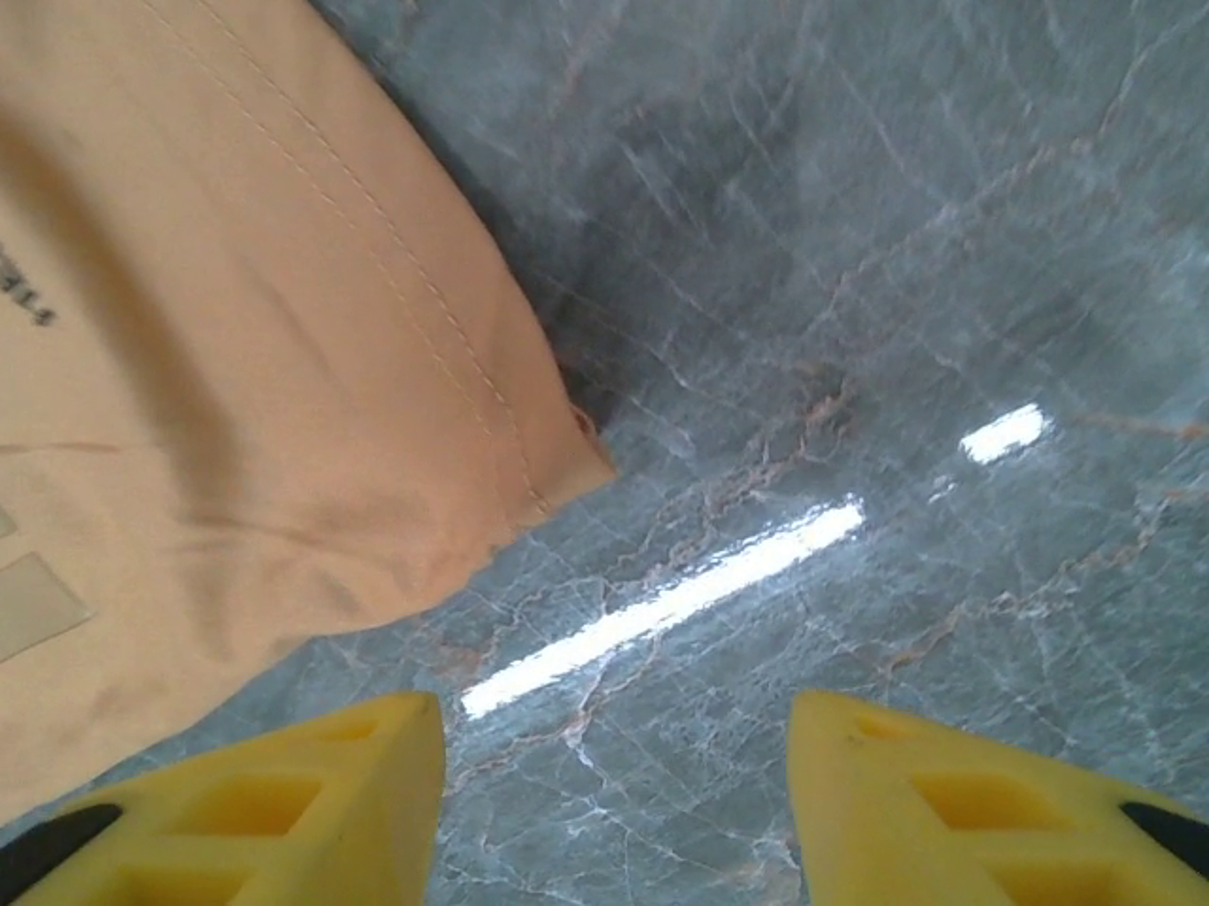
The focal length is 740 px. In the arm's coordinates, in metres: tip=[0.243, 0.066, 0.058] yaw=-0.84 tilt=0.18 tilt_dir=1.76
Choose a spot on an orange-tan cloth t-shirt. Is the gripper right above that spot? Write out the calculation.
Orange-tan cloth t-shirt: pixel (288, 410)
Going straight down, the gripper lands at: (653, 550)
Error right in the image ≈ -0.067 m
Error up in the image ≈ 0.026 m
Image right, in the arm's axes = (cos(yaw), sin(yaw)) = (cos(-0.84), sin(-0.84)) = (0.667, -0.745)
Image up, in the arm's axes = (-sin(yaw), cos(yaw)) = (0.745, 0.667)
Move = error right × image right + error up × image up = -0.067 × (0.667, -0.745) + 0.026 × (0.745, 0.667) = (-0.025, 0.067) m
New position = tip + move = (0.243, 0.066) + (-0.025, 0.067) = (0.218, 0.133) m
Length of the move = √((-0.025)² + 0.067²) = 0.072 m
Lined up (within 0.02 m)? 0.072 ≥ 0.02, so no
